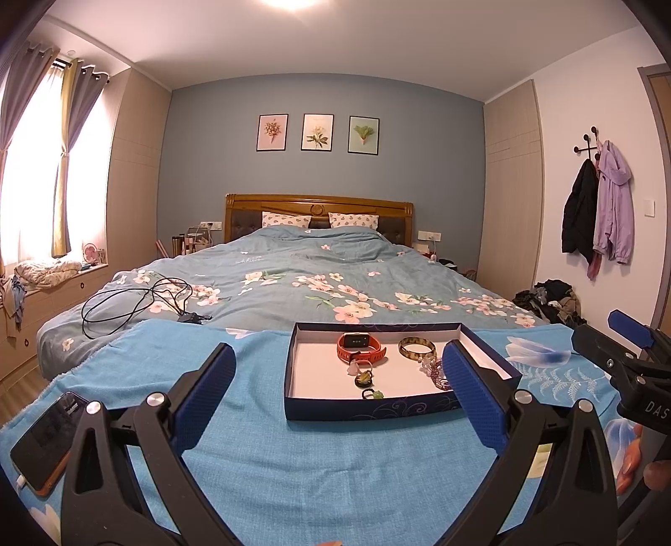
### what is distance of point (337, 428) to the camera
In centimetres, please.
22.5 cm from the camera.

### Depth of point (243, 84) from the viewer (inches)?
It's roughly 81.2 in from the lens.

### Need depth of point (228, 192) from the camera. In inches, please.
That's 91.2 in.

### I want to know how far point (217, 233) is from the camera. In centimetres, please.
Roughly 238.6 cm.

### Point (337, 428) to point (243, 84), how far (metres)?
My estimate is 2.974 m.

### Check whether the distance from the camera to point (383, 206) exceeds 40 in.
yes

